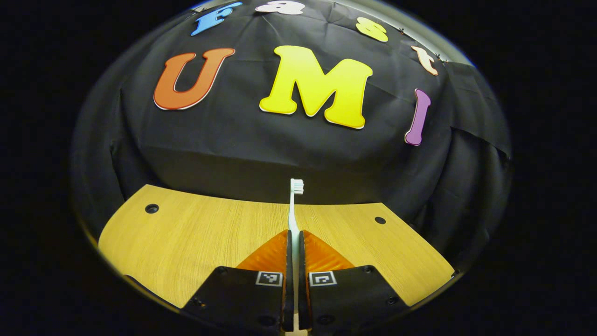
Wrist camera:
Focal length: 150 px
Please report the distance between the lens and the wooden desktop at column 186, row 233. In centimeters, please.
29.5
So how far away from us is point column 299, row 207 in this picture, in centimeters?
54.4
Estimate the distance from the camera to point column 197, row 243. In centimeters, please.
27.8
What depth does the camera see point column 348, row 211 at, in centimeters?
57.9
Along the viewing direction, how far away is point column 223, row 263, in centimeters?
25.2
Compute the depth of point column 218, row 242 in camera coordinates. In centimeters, please.
30.9
is point column 378, row 111 nearer to camera compared to point column 179, row 124
Answer yes or no.
no
